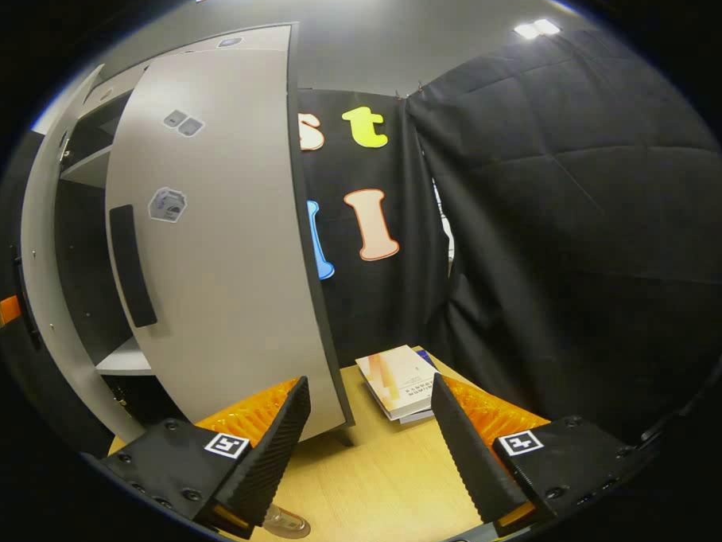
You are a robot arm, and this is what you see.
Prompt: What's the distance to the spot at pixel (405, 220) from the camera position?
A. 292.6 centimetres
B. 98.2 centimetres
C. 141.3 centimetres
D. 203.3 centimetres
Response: B

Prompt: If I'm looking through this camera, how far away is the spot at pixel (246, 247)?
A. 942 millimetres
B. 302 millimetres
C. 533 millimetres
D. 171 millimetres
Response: B

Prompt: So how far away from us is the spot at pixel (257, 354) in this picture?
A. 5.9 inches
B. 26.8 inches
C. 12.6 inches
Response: C

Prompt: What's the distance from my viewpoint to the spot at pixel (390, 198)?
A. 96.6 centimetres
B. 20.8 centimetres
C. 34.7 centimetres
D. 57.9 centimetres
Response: A

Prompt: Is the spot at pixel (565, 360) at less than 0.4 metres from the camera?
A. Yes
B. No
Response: B

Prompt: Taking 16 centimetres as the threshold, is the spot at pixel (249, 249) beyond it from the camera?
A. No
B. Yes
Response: B

